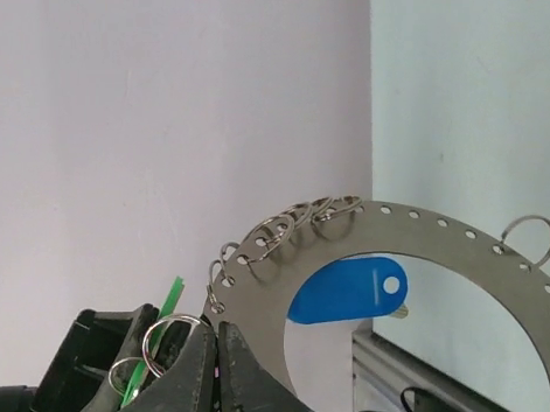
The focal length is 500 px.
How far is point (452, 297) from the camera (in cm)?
54.0
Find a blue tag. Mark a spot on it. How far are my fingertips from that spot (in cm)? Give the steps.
Where the fingertips would meet: pixel (219, 334), depth ~ 14.9 cm
Blue tag: pixel (339, 297), depth ~ 19.8 cm
Ahead = object depth - fingertip depth = 19.8 - 14.9 = 4.9 cm
Right of the fingertips ~ 4.7 cm
Down from the fingertips ~ -0.9 cm
Distance = sqrt(ahead**2 + right**2 + down**2) = sqrt(4.9**2 + 4.7**2 + (-0.9)**2) = 6.8 cm
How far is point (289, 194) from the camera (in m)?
0.770
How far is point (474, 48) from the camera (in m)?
0.471
